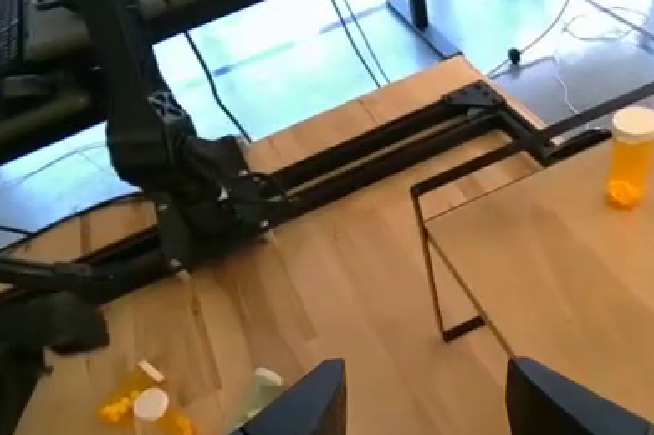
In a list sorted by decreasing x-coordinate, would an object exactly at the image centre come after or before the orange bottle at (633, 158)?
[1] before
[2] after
[2] after
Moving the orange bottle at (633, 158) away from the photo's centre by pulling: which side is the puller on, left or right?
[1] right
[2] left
[1] right
